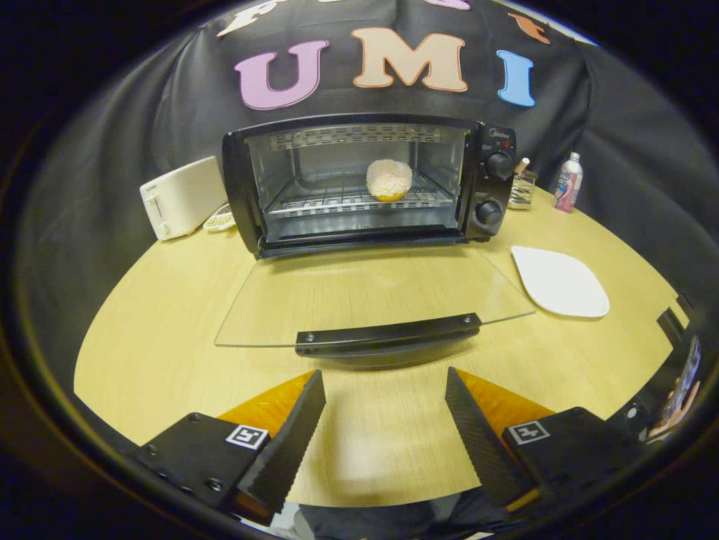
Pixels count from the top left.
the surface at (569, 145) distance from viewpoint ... 22 in.
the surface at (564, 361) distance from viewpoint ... 6 in.
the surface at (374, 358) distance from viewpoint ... 7 in.
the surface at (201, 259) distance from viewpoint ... 14 in.
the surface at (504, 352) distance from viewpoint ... 7 in.
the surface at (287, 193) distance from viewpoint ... 14 in.
